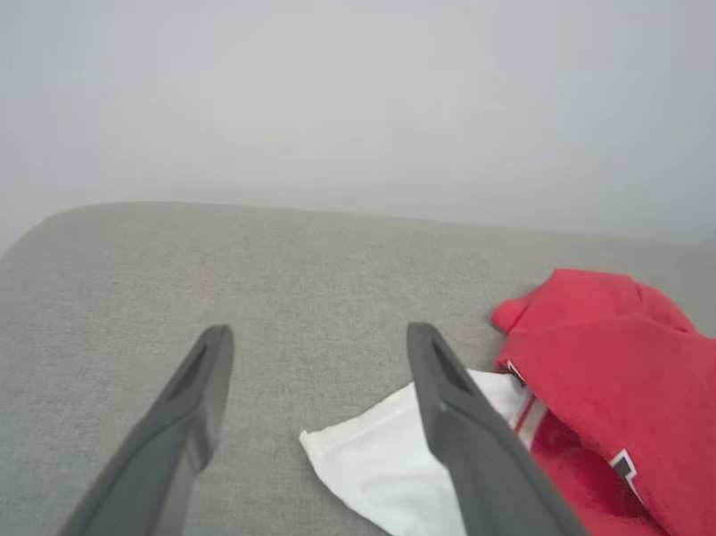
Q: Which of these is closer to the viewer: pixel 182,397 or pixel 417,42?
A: pixel 182,397
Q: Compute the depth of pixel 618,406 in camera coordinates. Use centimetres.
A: about 23 centimeters
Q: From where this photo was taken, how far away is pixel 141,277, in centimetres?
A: about 35 centimeters
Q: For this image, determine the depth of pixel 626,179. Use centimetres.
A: about 69 centimeters
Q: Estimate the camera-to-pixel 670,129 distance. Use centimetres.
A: about 64 centimeters
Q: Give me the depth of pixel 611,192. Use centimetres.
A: about 70 centimeters
